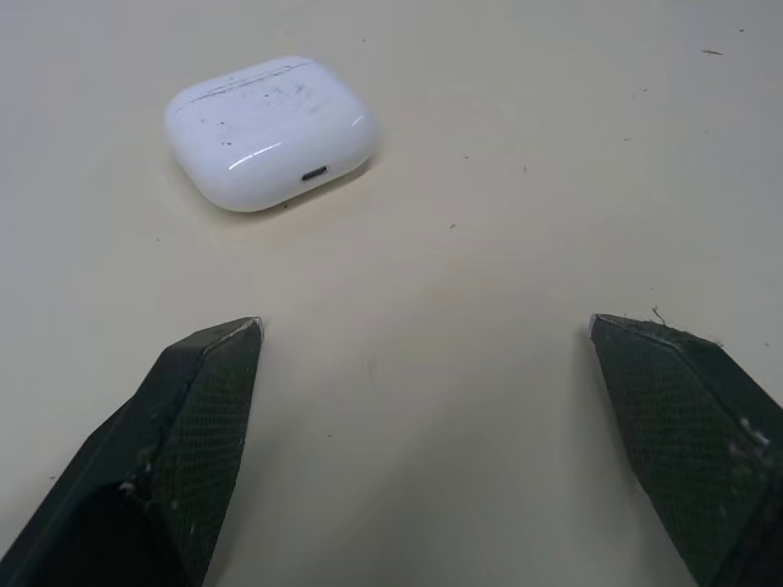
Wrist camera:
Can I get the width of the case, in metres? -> around 0.050 meters
